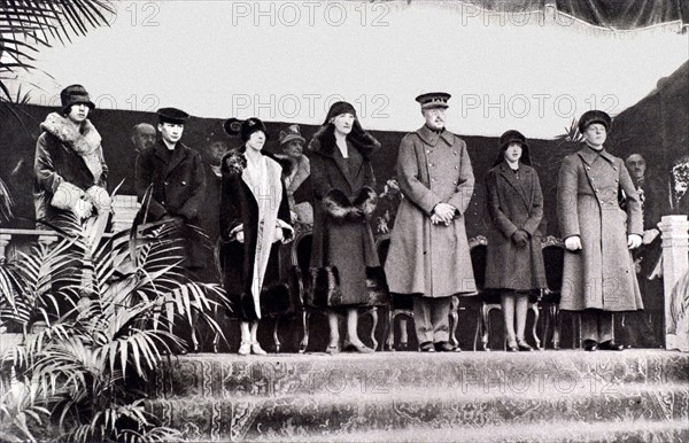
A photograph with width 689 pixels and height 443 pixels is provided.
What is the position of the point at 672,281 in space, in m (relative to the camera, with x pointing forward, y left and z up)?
(8.18, -2.56, -0.47)

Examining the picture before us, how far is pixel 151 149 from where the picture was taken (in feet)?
24.4

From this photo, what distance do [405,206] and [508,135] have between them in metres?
1.00

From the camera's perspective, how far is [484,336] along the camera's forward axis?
791cm

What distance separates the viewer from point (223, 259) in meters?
7.44

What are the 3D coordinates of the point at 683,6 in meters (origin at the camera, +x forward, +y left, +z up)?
(8.50, -2.75, 1.75)

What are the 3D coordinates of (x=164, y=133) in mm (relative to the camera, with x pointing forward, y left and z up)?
(7477, 1282, 627)

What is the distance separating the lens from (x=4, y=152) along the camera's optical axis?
7172 mm

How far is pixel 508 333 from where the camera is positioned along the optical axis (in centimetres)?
789

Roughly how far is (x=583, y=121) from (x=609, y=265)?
115 cm

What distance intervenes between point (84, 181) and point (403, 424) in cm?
278

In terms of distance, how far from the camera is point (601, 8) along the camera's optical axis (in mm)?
8344

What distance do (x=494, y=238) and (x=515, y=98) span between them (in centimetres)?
110

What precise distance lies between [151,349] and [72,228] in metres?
0.99

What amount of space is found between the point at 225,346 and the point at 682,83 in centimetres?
421

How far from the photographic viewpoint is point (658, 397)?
7727 mm

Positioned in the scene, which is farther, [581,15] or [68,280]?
[581,15]

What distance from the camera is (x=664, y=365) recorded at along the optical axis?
25.8ft

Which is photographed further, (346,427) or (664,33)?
(664,33)

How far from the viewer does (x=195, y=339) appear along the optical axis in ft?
23.9
